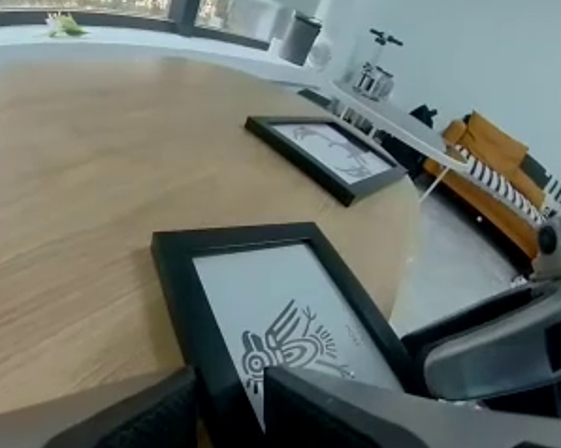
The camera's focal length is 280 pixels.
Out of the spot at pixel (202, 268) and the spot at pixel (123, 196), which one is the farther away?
The spot at pixel (123, 196)
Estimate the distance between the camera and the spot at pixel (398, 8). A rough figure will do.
202 cm
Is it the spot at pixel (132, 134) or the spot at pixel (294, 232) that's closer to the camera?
The spot at pixel (294, 232)
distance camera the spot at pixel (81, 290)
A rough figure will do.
11 cm
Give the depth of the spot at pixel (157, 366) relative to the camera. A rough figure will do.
10 cm
